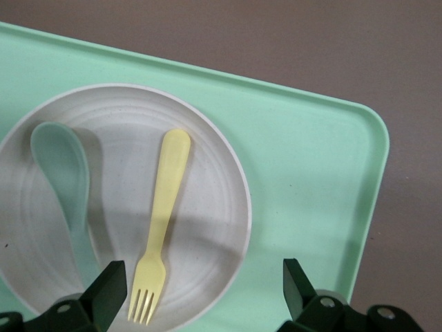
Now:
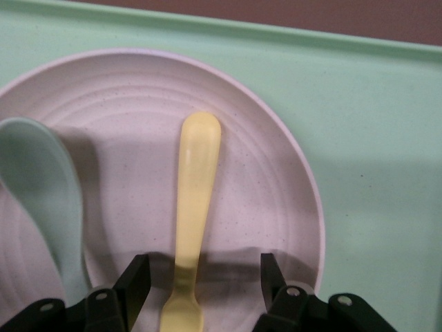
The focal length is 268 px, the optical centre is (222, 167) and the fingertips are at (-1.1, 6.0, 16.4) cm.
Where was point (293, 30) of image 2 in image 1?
[249, 79]
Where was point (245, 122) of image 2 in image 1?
[207, 140]
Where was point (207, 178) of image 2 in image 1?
[177, 175]
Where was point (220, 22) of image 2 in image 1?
[197, 69]
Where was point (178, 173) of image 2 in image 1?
[157, 170]
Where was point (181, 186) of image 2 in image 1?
[159, 179]
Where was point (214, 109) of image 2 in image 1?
[187, 128]
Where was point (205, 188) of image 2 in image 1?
[175, 183]
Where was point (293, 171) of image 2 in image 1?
[236, 177]
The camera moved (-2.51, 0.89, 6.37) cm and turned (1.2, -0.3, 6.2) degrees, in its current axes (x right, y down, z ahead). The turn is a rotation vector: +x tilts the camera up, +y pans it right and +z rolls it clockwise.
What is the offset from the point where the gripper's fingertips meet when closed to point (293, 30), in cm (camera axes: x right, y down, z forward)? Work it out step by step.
In image 1: (249, 79)
Lens distortion: small
Corrected for the turn = (249, 79) rotated by (-1.2, 0.3, -6.2) degrees = (241, 83)
Parallax in y = 83 - 30 = 53 px
Pixels from centre = 83 - 167 = -84 px
Depth = (focal length * move down - pixels from centre * move ahead) / parallax = (268 * 0.89 - (-84) * 6.37) / 53 = (238.52 - (-535.08)) / 53 = 773.6 / 53 = 14.6 cm
Right of the camera = (x - centre x) * depth / focal length = (293 - 222) * 14.6 / 268 = 3.9 cm
Down from the camera = (y - centre y) * depth / focal length = (30 - 167) * 14.6 / 268 = -7.5 cm
From the fingertips = (right, down, depth) - fingertips = (3.9, -7.5, 14.6) - (-1.1, 6.0, 16.4) = (5.0, -13.5, -1.8) cm
Is that point where the fingertips would close? no
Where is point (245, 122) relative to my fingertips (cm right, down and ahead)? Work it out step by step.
In image 1: (207, 140)
Lens distortion: small
Corrected for the turn = (207, 140) rotated by (-1.2, 0.3, -6.2) degrees = (206, 147)
Parallax in x = 206 - 245 = -39 px
Pixels from centre = 206 - 222 = -16 px
Depth = (focal length * move right - pixels from centre * move ahead) / parallax = (268 * (-2.51) - (-16) * 6.37) / (-39) = (-672.68 - (-101.92)) / (-39) = -570.76 / (-39) = 14.6 cm
Right of the camera = (x - centre x) * depth / focal length = (245 - 222) * 14.6 / 268 = 1.3 cm
Down from the camera = (y - centre y) * depth / focal length = (122 - 167) * 14.6 / 268 = -2.5 cm
From the fingertips = (right, down, depth) - fingertips = (1.3, -2.5, 14.6) - (-1.1, 6.0, 16.4) = (2.4, -8.5, -1.8) cm
Is that point where the fingertips would close? no
